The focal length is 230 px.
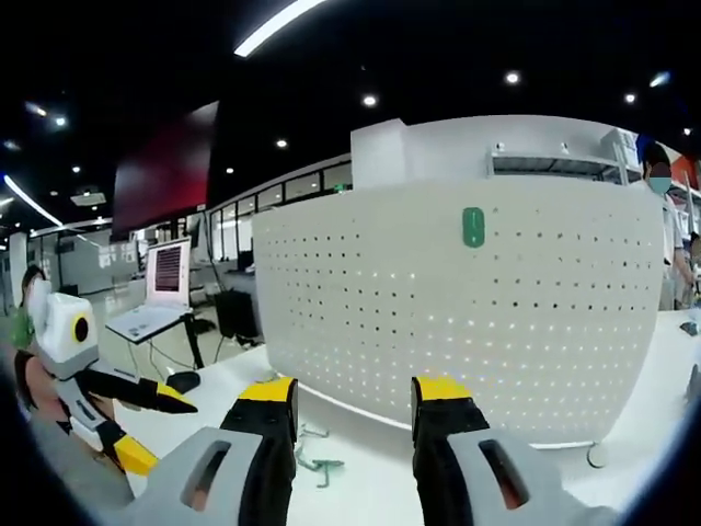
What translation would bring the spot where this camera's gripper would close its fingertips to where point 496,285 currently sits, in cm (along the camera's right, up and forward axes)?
(14.7, 3.9, 9.4)

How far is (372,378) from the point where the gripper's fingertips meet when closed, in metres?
0.24

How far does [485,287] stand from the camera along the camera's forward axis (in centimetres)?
22.9

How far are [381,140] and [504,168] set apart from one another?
4.856ft

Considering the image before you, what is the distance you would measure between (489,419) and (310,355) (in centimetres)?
32.5

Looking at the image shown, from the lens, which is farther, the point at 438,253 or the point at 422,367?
the point at 422,367

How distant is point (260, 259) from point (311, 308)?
16.9 cm

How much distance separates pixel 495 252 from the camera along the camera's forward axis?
0.22 m

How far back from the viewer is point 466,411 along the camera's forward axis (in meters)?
0.07

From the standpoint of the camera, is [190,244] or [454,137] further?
[454,137]

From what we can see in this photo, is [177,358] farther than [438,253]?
Yes

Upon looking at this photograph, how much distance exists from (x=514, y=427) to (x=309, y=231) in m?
0.44

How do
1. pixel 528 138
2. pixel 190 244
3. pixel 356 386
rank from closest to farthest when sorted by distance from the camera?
pixel 356 386 → pixel 190 244 → pixel 528 138

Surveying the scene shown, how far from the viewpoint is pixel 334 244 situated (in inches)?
13.32

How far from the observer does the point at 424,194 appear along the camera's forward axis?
0.25 metres

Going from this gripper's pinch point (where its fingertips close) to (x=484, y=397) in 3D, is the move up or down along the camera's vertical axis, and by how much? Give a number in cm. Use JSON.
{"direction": "down", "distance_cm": 11.2}

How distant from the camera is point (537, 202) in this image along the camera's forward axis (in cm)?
18.2

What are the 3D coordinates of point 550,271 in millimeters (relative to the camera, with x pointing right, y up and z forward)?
(211, 0, 183)

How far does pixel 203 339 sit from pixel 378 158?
307.0 centimetres

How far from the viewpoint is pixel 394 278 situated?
0.29m

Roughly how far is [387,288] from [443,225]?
4.30 inches

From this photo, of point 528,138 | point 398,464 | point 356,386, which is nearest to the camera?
point 398,464

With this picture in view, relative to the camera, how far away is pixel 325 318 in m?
0.37

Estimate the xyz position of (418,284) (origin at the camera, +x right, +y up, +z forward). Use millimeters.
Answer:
(79, -17, 275)

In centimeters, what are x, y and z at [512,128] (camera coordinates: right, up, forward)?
(181.9, 163.8, 182.2)

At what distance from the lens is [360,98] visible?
94.20 inches

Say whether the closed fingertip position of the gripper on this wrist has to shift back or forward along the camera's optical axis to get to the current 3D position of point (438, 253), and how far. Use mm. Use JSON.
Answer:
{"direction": "forward", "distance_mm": 128}
